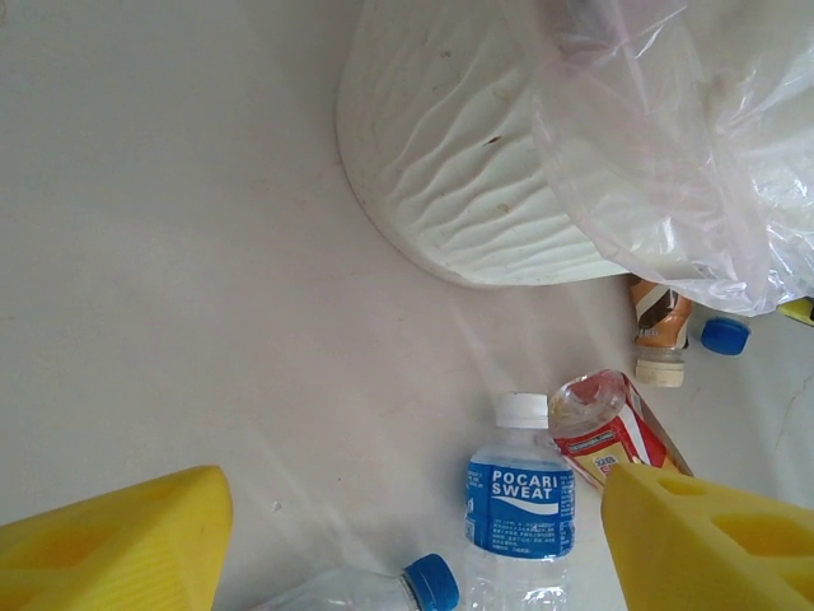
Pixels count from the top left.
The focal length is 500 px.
After rotating the image 180 degrees, would the white-capped blue-labelled bottle at pixel <522, 480> be shown lower than the blue cap at pixel <725, 336>?
A: yes
B: no
-> B
In the camera's view, would moving the gripper a little to the left bring it sideways nearer to the blue cap at pixel <725, 336>?
A: no
B: yes
-> A
Seen from the reverse side of a transparent slide of this photo, which side of the white-capped blue-labelled bottle at pixel <522, 480> is the blue cap at pixel <725, 336> on: left or right?
A: left
B: right
-> A
In a top-to-bottom list of what's in the photo, would the white-capped blue-labelled bottle at pixel <522, 480> be placed ahead of the blue cap at pixel <725, 336>?
A: yes
B: no
-> B
